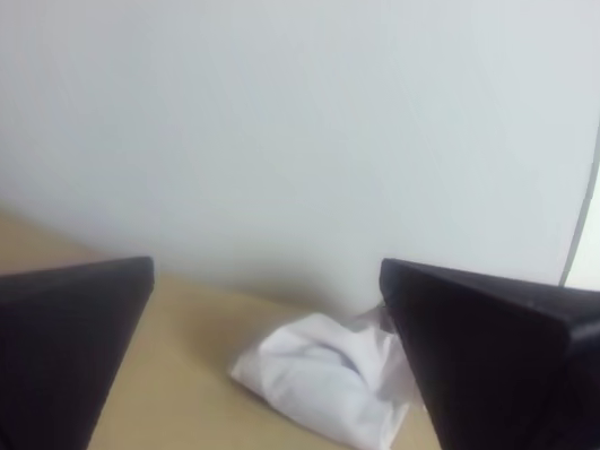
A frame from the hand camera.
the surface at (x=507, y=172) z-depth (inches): 25.1
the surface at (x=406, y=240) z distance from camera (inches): 26.8
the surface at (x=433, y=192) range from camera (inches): 25.9
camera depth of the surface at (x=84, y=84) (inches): 25.4
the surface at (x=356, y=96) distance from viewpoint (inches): 24.6
